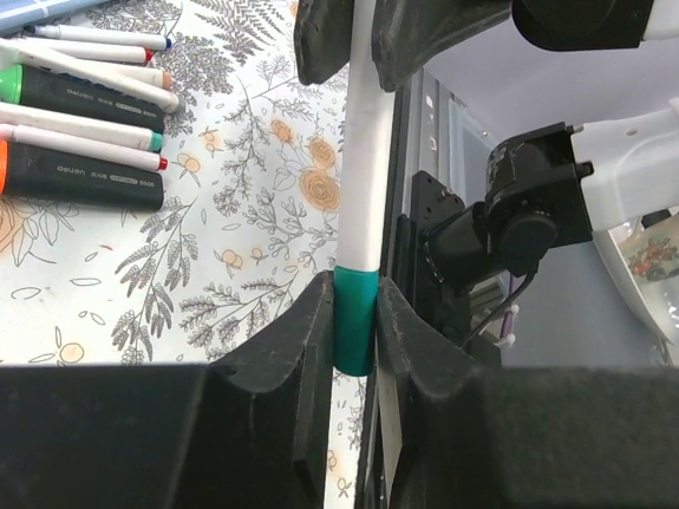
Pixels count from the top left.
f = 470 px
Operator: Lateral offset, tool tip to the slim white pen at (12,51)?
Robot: Left: 17.4 centimetres.
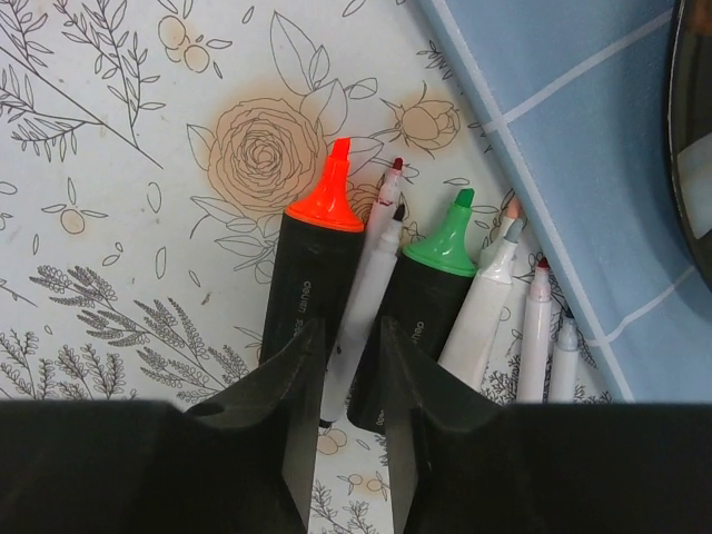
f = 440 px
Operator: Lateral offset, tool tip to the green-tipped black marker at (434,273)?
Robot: Right: 2.7 centimetres.
